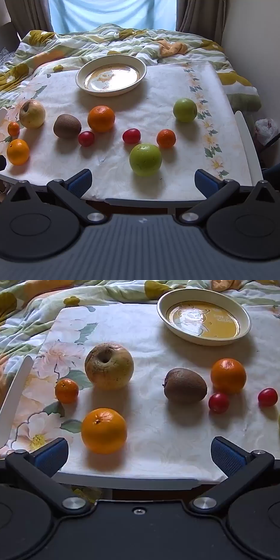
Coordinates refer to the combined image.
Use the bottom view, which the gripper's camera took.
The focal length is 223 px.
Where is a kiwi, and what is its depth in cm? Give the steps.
Position in the image: (185, 386)
Edge pixels: (163, 384), (207, 389)
Size in the image = √((207 − 163)² + (389 − 384)²) = 44 px
Physical size ≈ 6.3 cm
Depth = focal length × physical size ÷ size in the image = 223 × 6.3 ÷ 44 = 31.9 cm
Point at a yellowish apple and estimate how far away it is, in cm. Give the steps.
Position in the image: (109, 365)
Edge pixels: (84, 366), (134, 366)
Size in the image = 134 − 84 = 50 px
Physical size ≈ 6.9 cm
Depth = focal length × physical size ÷ size in the image = 223 × 6.9 ÷ 50 = 30.8 cm
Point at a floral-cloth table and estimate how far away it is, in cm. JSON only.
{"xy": [145, 437], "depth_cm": 28.7}
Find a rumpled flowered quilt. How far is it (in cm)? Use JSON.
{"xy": [20, 300], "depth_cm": 83.9}
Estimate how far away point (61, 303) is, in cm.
77.1
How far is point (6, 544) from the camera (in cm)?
3.7
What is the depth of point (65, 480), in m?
0.233
